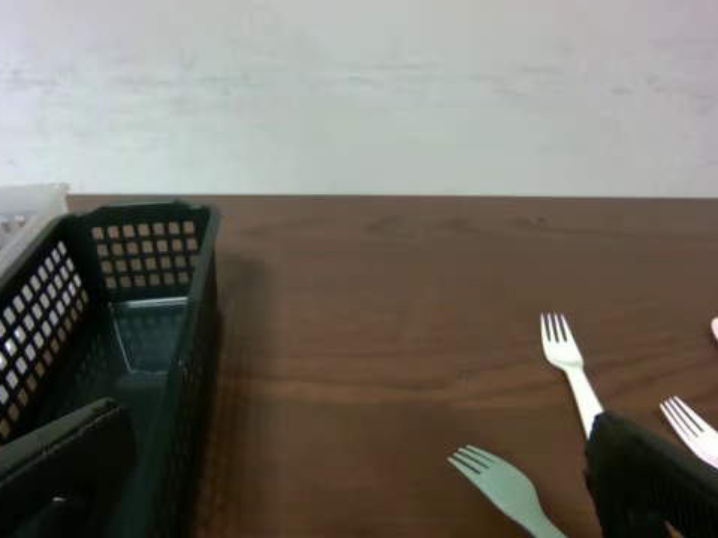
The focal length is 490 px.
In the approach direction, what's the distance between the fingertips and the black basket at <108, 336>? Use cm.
Roughly 25.3 cm.

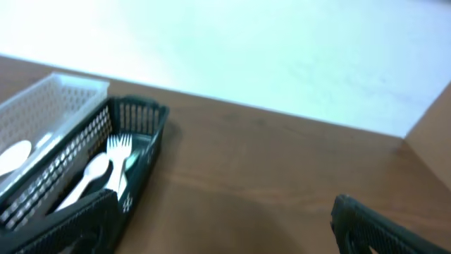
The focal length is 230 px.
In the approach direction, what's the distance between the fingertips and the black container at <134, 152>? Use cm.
Roughly 31.1 cm.

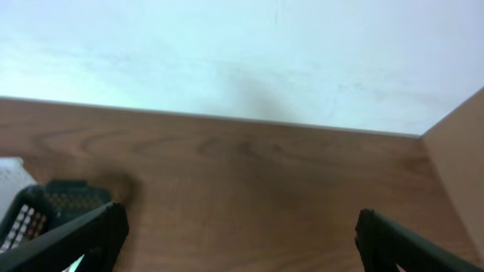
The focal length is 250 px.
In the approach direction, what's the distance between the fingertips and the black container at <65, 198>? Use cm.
Roughly 23.5 cm.

